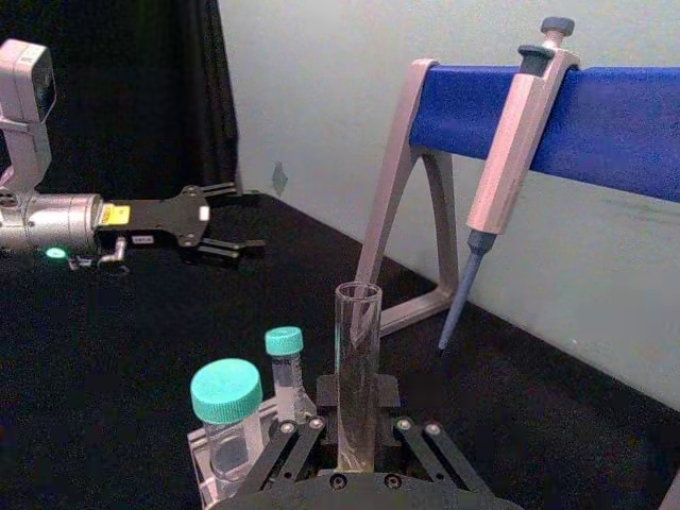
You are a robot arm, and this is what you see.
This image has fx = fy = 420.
Query: Of the two, the surface at (77, 312) and the test tube @ (357, 350), which one is farther back?
[A] the surface at (77, 312) [B] the test tube @ (357, 350)
Result: [A] the surface at (77, 312)
Query: Report the depth value at the surface at (54, 448).
[A] 50.1 cm [B] 31.7 cm
Result: [B] 31.7 cm
Query: Range to the surface at (311, 56)?
[A] 67.4 cm [B] 25.6 cm [C] 109.3 cm [D] 41.5 cm
Result: [A] 67.4 cm
Query: I need to know which is nearer the camera, the surface at (131, 420) or the surface at (570, 58).
[A] the surface at (570, 58) [B] the surface at (131, 420)
Result: [A] the surface at (570, 58)
Query: Length of the straight line joining the surface at (58, 75) and the test tube @ (357, 350)?
[A] 94.6 cm [B] 56.1 cm
Result: [A] 94.6 cm
